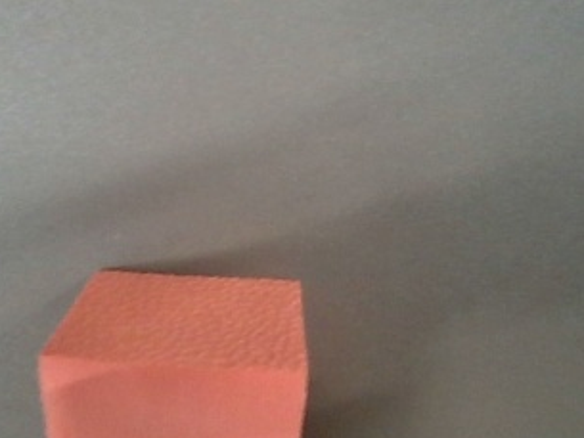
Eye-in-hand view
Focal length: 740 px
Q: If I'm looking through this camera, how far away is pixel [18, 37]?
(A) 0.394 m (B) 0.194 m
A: B
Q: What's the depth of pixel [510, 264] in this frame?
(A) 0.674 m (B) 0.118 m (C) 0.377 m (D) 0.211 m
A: D
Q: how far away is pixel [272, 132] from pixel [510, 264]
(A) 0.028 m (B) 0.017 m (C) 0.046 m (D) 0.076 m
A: D
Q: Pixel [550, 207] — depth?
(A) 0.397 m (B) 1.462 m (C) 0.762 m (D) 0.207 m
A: D
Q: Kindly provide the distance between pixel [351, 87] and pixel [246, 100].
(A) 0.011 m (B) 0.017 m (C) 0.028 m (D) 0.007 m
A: C
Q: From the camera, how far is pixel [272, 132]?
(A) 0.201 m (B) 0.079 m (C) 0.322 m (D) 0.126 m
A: A
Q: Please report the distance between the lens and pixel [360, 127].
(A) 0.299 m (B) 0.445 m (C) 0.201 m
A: C
